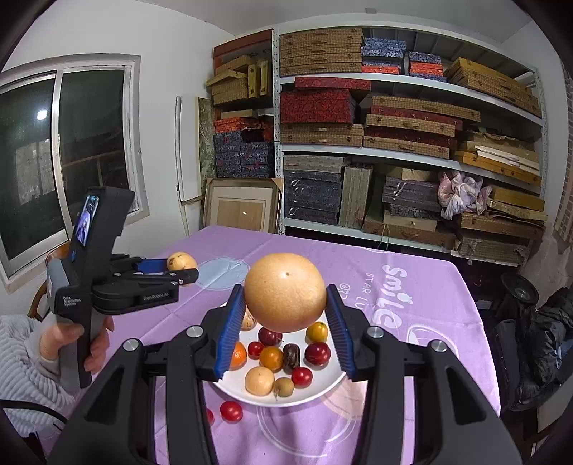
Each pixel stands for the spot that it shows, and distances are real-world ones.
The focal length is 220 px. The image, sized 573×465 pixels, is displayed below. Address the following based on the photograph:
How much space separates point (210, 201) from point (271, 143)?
0.644 m

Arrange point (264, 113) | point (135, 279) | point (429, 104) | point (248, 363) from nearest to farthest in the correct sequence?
point (135, 279), point (248, 363), point (429, 104), point (264, 113)

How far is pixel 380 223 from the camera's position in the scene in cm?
125.9

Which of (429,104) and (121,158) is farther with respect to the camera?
(121,158)

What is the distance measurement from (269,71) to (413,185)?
123.8 centimetres

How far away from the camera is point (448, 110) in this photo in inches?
33.98

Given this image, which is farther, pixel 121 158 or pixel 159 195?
pixel 159 195

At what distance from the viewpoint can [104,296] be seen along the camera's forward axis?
0.397 feet

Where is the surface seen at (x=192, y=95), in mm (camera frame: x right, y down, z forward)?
(-699, -1073, 1327)

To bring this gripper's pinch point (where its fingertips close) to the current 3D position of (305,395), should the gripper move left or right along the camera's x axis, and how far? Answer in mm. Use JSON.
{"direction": "right", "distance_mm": 28}

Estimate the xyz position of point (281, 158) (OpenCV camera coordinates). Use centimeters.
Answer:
(-1.7, -51.7, 141.8)

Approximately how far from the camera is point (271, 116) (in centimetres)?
183.8

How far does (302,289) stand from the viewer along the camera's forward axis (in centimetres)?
10.7

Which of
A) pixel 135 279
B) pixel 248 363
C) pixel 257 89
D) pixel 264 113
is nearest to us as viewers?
pixel 135 279

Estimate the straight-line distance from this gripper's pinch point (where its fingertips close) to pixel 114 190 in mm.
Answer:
152

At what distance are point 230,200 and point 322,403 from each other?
148.3cm

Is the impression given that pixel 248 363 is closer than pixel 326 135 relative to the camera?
Yes

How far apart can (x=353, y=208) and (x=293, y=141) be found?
1.888ft

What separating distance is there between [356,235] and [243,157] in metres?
1.006

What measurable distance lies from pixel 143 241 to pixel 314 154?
129.3 centimetres

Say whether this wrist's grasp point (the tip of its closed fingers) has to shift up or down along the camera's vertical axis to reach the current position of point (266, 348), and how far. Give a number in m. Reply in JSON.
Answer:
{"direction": "down", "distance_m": 0.135}

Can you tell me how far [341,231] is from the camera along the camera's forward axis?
1404 mm

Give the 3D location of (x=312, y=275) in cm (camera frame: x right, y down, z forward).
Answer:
(1.5, 2.1, 11.4)

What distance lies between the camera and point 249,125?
1630 mm

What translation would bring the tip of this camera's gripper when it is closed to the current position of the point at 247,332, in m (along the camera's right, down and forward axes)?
(-0.068, 0.141, 0.244)

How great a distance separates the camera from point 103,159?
1016 millimetres

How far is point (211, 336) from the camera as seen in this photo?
7.9 cm
